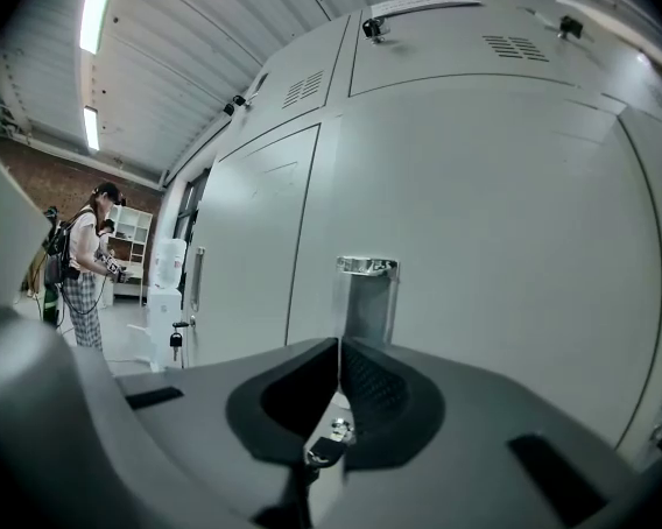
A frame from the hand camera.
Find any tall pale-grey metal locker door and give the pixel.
(x=492, y=247)
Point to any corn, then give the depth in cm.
corn not visible
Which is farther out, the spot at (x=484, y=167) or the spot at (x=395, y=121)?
the spot at (x=395, y=121)
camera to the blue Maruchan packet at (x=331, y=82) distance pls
not in view
